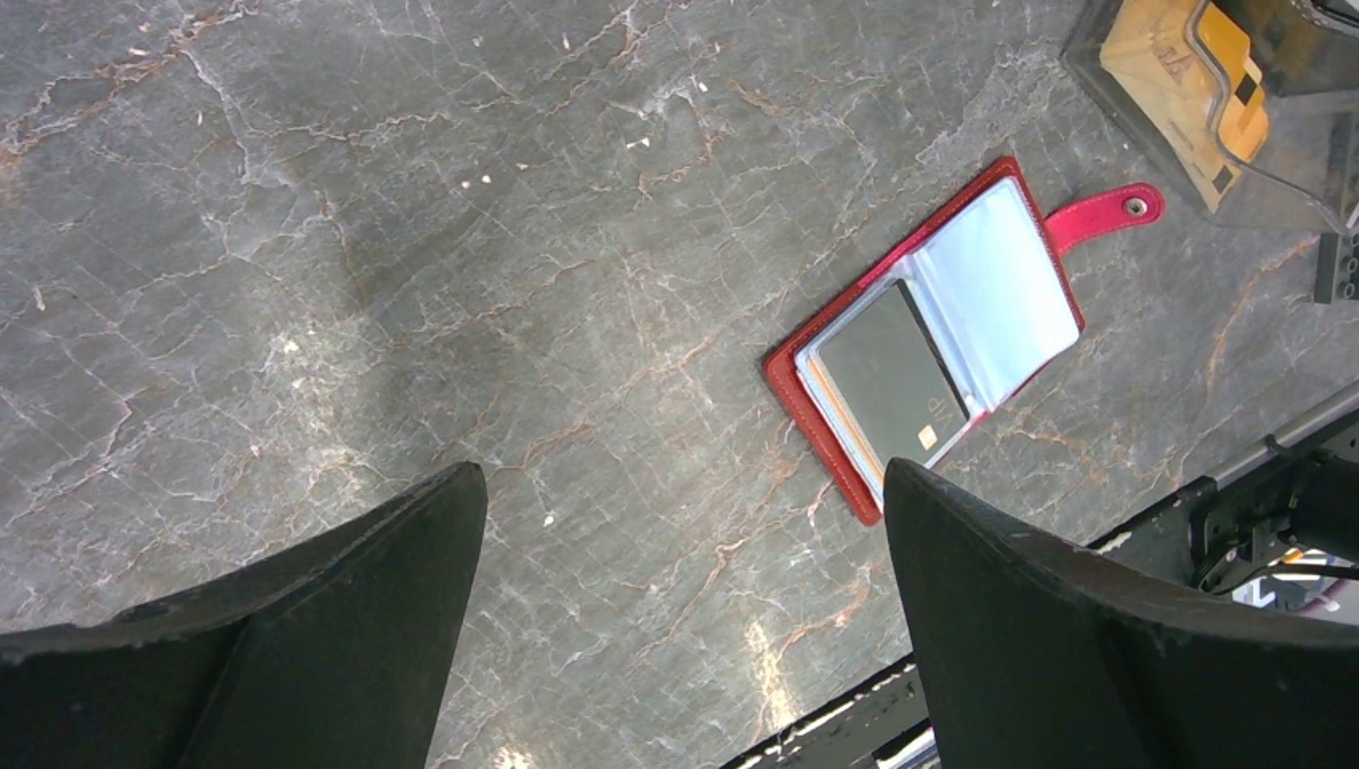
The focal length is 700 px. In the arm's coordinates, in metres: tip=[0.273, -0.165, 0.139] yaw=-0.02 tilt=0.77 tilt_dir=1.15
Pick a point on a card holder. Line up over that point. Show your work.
Card holder: at (975, 268)
Spot straight below the gripper: (565, 376)
Gap right in the image ≈ 0.189 m
Gap up in the image ≈ 0.038 m
Image right, in the arm's axes = (cos(yaw), sin(yaw)) = (cos(-0.02), sin(-0.02)) = (1.000, -0.020)
Image up, in the arm's axes = (-sin(yaw), cos(yaw)) = (0.020, 1.000)
Move = gap right · image right + gap up · image up = 0.189 · (1.000, -0.020) + 0.038 · (0.020, 1.000) = (0.190, 0.034) m
Target = tip + move = (0.273, -0.165) + (0.190, 0.034) = (0.463, -0.131) m
Distance to move = √(0.190² + 0.034²) = 0.193 m
Lined up already (within 0.02 m)? 0.193 ≥ 0.02, so no
